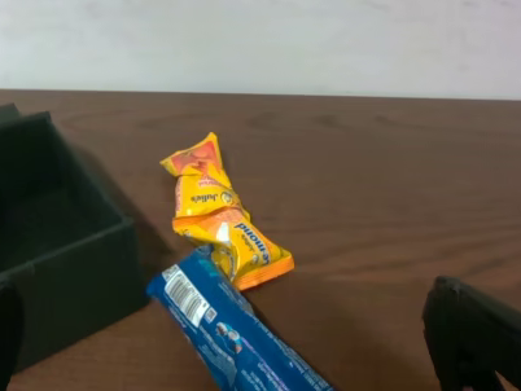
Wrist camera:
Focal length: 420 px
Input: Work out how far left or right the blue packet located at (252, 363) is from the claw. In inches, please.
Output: 0.7 to the right
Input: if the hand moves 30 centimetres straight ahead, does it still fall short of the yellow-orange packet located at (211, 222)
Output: no
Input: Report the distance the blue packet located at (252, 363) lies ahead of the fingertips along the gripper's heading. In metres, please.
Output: 0.082
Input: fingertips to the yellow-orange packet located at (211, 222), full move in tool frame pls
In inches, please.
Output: 0.2 to the left, 4.2 down, 7.8 forward
